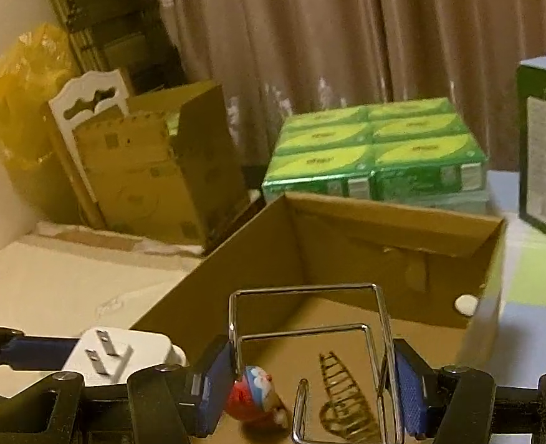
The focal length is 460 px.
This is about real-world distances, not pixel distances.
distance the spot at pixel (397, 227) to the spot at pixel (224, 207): 1007 mm
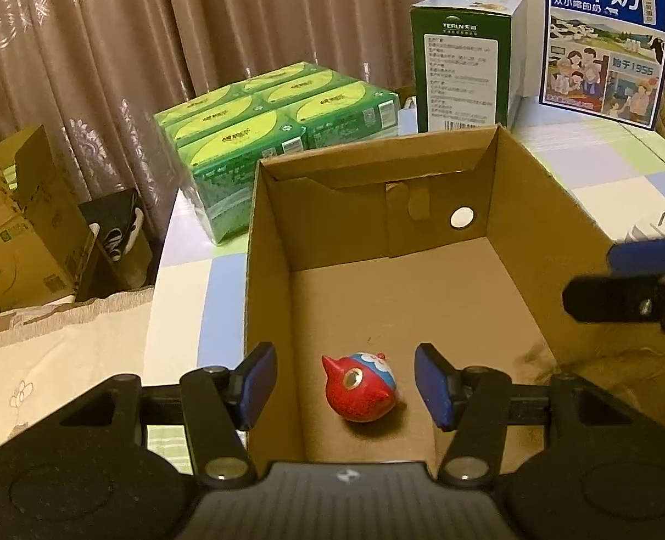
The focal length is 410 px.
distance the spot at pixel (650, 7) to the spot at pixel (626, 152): 254 mm
